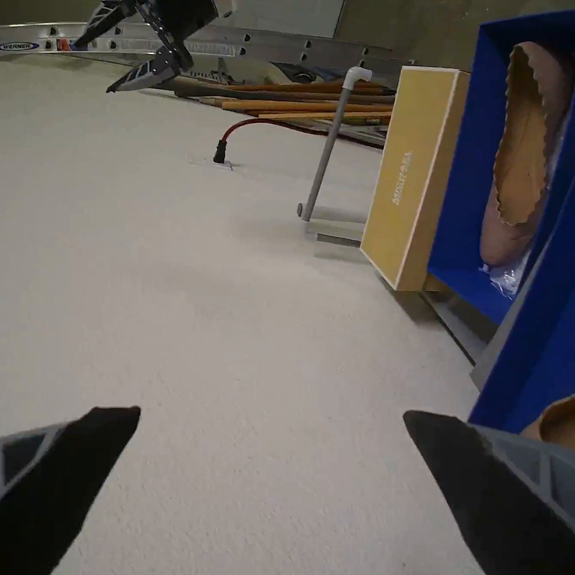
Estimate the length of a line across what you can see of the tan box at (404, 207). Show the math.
Physical span ≈ 28.0 cm
Endpoints: (388, 283), (436, 68)
Apparent span = √((436 − 388)² + (283 − 68)²) = 220 px
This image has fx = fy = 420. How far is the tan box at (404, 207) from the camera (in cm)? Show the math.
Depth = focal length × physical span ÷ apparent span = 420 × 28.0 ÷ 220 = 53.5 cm
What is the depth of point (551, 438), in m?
0.24
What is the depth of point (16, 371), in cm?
37.9
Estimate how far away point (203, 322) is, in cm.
51.3
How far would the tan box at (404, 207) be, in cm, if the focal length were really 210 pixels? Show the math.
Depth = focal length × physical span ÷ apparent span = 210 × 28.0 ÷ 220 = 26.7 cm
